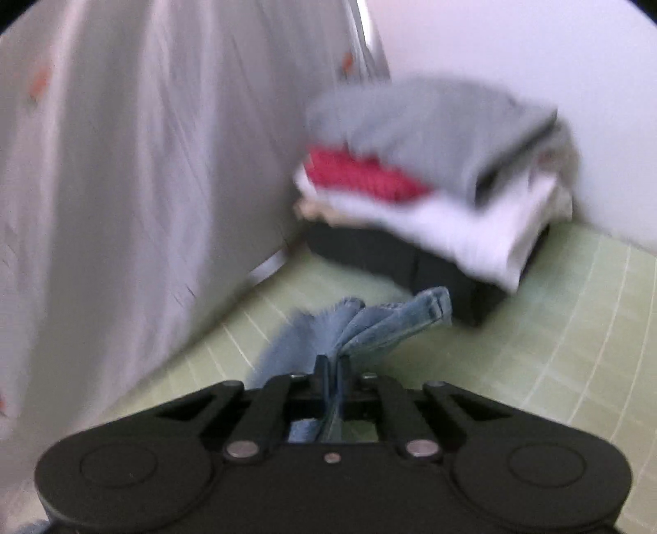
Question: What's the z-distance of pixel column 574, row 416 from the camera?
Answer: roughly 17.4 cm

Question: ok so pixel column 315, row 105 and pixel column 199, row 289, which one is further away from the camera in this shot
Answer: pixel column 199, row 289

Question: Can you estimate how far pixel column 284, row 278 is from pixel column 446, row 425?
Answer: roughly 41.7 cm

Question: In terms of distance to the camera, which is greater: pixel column 502, row 63 or pixel column 446, row 425?
Answer: pixel column 502, row 63

